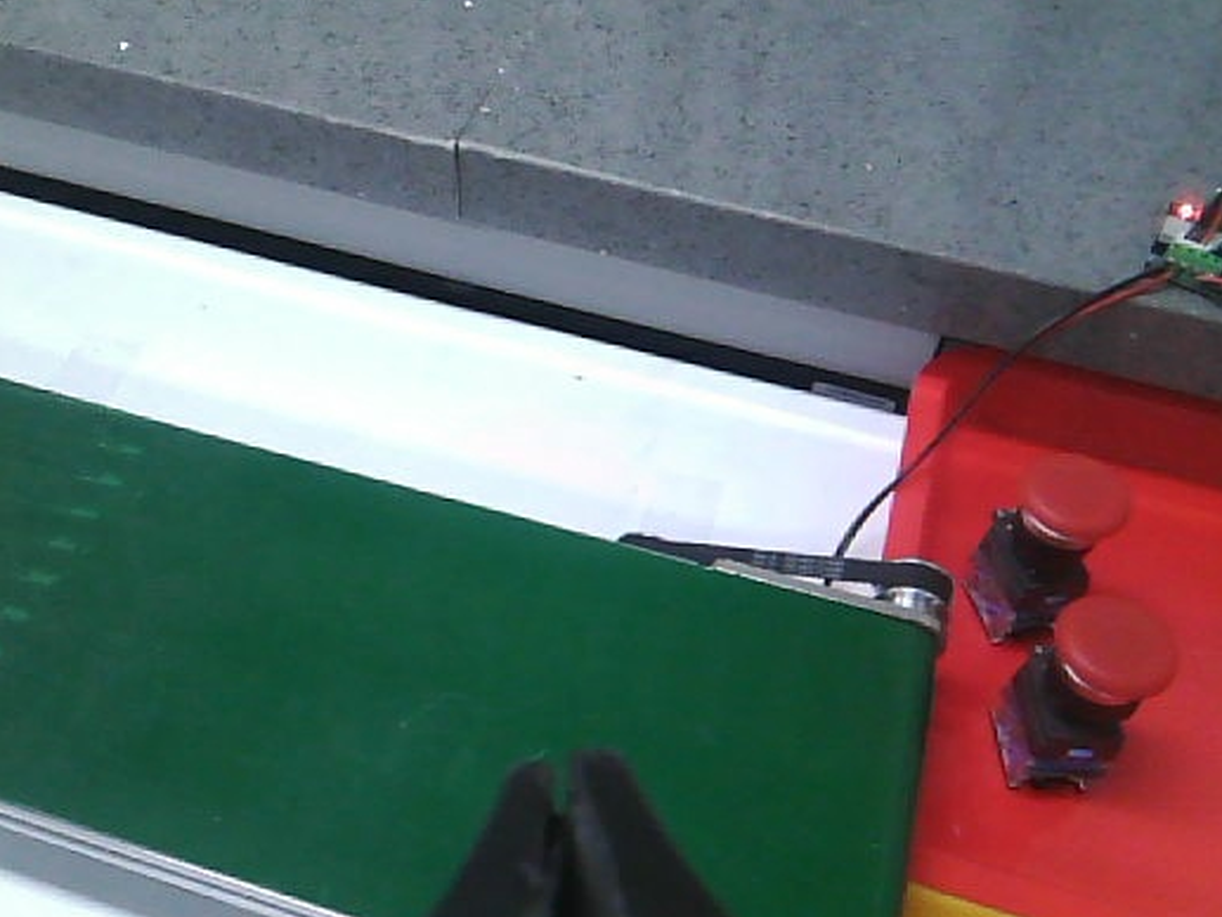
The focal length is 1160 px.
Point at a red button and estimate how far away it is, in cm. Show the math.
Position in the image: (1116, 648)
Endpoints: (1094, 593), (1137, 701)
Size in the image = √((1137 − 1094)² + (701 − 593)²) = 116 px
Physical size ≈ 3.7 cm
Depth = focal length × physical size / size in the image = 1160 × 3.7 / 116 = 37.0 cm
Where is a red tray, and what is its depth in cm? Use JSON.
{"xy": [1185, 861], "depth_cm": 40.4}
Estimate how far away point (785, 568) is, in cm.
40.3
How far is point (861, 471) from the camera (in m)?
0.515
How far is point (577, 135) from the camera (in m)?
0.499
